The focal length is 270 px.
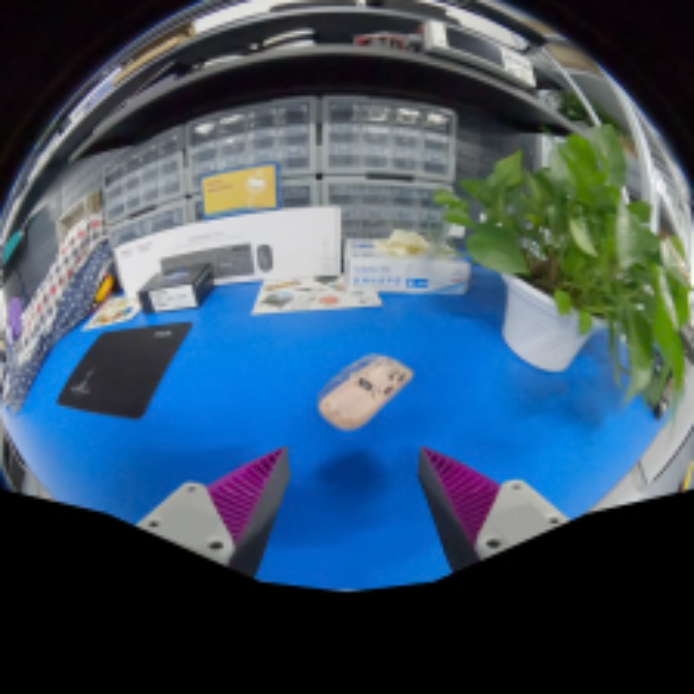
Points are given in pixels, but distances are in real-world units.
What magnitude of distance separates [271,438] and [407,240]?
38.1cm

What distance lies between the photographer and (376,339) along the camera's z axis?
0.36 metres

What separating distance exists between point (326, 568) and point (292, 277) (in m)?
0.49

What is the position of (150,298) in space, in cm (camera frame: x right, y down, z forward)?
(-38.1, -9.1, 41.4)

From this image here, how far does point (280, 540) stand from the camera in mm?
159

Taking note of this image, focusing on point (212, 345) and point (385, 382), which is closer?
point (385, 382)

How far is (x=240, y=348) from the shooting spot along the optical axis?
1.133ft

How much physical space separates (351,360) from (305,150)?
0.42m

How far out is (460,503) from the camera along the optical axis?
0.292ft

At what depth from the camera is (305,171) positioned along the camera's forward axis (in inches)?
17.72

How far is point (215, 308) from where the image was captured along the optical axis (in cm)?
43.8

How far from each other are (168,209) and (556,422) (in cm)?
78.7

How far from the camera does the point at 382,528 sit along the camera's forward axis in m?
0.17

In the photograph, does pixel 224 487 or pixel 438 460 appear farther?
pixel 438 460

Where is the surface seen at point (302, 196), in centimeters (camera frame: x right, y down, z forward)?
(-9.2, -30.0, 48.2)

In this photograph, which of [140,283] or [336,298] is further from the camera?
[140,283]

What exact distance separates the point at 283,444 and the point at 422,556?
155mm

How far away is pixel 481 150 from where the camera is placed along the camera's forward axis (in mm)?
536

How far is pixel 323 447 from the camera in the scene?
0.754 ft

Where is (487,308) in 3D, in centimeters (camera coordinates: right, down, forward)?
(25.2, -6.8, 43.8)

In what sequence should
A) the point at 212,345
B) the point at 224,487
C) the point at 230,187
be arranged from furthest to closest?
the point at 230,187, the point at 212,345, the point at 224,487

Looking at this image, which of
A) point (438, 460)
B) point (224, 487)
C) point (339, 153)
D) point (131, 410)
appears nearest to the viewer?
point (224, 487)

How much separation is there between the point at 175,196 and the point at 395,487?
659 mm
